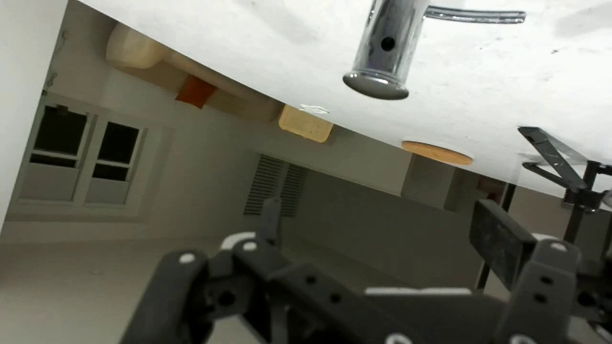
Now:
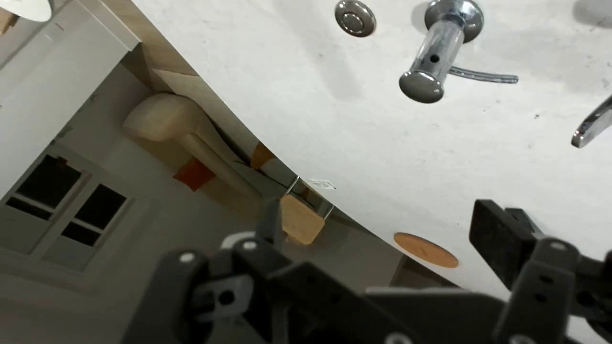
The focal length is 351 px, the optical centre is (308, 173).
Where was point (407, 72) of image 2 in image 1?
[353, 73]
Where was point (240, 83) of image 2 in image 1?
[181, 33]
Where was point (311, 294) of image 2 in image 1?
on the gripper
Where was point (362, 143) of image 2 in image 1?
[341, 79]
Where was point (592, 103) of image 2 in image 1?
out of view
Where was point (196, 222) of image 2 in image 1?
[213, 138]
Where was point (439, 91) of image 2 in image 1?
[401, 89]
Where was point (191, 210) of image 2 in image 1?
[204, 128]
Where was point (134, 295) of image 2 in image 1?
[177, 214]
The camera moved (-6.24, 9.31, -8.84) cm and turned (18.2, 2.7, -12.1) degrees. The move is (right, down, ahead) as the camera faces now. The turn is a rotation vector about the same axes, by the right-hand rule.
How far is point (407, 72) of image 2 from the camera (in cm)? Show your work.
Same point in image 1: (353, 73)
Lens distortion: small
With the camera's turn undone = (353, 73) rotated by (-18.2, -2.7, 12.1) degrees = (343, 196)
Shift in y = 196 − 72 = 124 px
Pixels from centre = 196 − 173 = 23 px
Depth = (focal length × move down − pixels from centre × move ahead) / shift = (351 × 9.31 − 23 × (-8.84)) / 124 = (3267.81 − (-203.32)) / 124 = 3471.13 / 124 = 28.0 cm
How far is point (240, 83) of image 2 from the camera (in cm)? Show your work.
Same point in image 1: (181, 33)
Lens distortion: small
With the camera's turn undone = (181, 33) rotated by (-18.2, -2.7, 12.1) degrees = (192, 126)
Shift in x = 192 − 240 = -48 px
Pixels from centre = 192 − 308 = -116 px
Depth = (focal length × move right − pixels from centre × move ahead) / shift = (351 × (-6.24) − (-116) × (-8.84)) / (-48) = (-2190.24 − 1025.44) / (-48) = -3215.68 / (-48) = 67.0 cm
